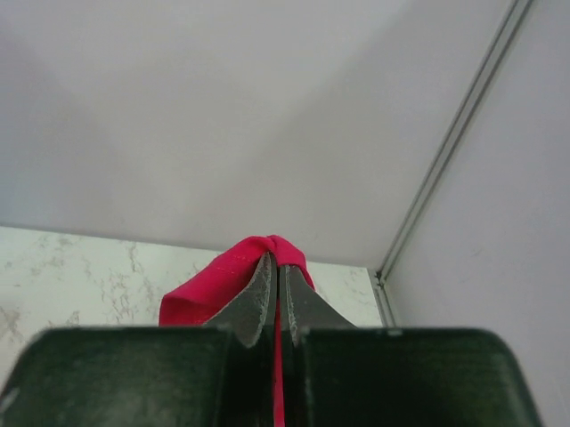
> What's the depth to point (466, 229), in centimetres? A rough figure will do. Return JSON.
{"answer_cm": 67}
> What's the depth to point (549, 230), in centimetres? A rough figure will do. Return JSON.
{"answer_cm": 49}
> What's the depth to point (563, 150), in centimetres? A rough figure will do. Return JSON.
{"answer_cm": 48}
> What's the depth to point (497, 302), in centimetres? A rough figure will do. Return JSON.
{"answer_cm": 57}
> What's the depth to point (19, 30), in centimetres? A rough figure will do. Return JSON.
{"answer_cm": 60}
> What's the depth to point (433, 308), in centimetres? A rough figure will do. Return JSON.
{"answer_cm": 74}
